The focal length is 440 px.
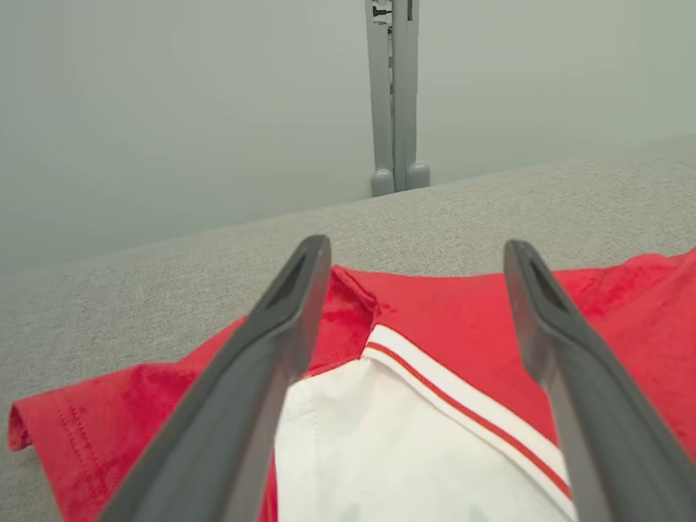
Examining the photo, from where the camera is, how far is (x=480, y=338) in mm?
224

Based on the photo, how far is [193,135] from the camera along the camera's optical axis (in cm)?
58.2

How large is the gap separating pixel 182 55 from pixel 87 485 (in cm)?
48.5

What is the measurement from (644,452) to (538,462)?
129mm

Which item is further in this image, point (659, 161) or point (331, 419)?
point (659, 161)

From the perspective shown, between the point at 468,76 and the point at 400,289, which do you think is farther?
the point at 468,76

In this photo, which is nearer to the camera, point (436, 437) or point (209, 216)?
point (436, 437)

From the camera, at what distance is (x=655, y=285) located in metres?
0.226

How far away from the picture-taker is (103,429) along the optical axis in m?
0.194

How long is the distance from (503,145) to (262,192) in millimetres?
409

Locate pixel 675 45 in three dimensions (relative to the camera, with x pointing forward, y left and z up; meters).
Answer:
(0.676, -0.581, 0.382)

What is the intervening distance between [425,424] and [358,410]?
2.9cm

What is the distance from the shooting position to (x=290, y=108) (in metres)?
0.592

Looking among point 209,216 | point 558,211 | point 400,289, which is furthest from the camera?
point 209,216

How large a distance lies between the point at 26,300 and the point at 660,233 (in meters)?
0.458

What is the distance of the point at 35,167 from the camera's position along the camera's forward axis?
55.8 centimetres

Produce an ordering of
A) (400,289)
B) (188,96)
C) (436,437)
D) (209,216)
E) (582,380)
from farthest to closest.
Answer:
1. (209,216)
2. (188,96)
3. (400,289)
4. (436,437)
5. (582,380)

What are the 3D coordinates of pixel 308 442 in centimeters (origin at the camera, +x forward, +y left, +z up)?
(18.1, 1.5, -7.1)

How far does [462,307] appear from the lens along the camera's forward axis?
24.2 cm

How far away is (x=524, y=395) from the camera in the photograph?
0.649 ft

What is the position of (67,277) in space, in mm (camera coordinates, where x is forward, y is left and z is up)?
(344, 204, -11)

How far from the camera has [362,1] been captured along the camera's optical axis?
0.534 m

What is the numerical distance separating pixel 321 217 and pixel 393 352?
199 mm
